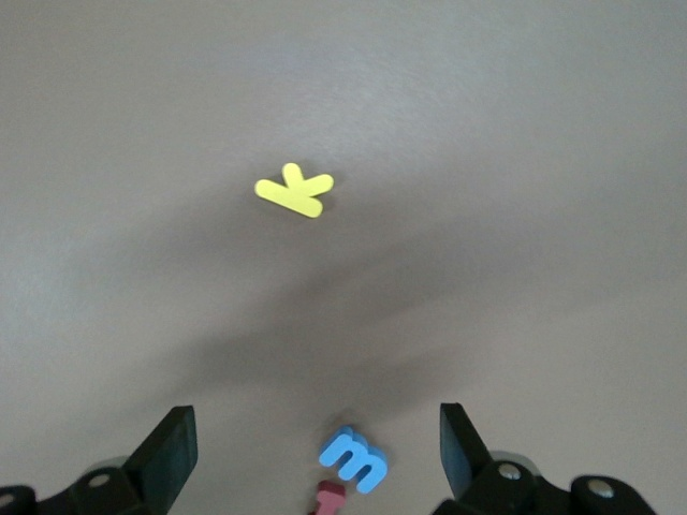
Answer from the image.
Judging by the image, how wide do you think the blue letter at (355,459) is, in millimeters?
25 millimeters
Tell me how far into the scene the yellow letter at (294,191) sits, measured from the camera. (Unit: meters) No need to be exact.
Roughly 0.20 meters from the viewpoint.
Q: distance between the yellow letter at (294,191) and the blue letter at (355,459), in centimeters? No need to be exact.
Around 15 centimeters, point to point.
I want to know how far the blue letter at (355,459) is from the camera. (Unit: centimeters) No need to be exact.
23 centimeters.
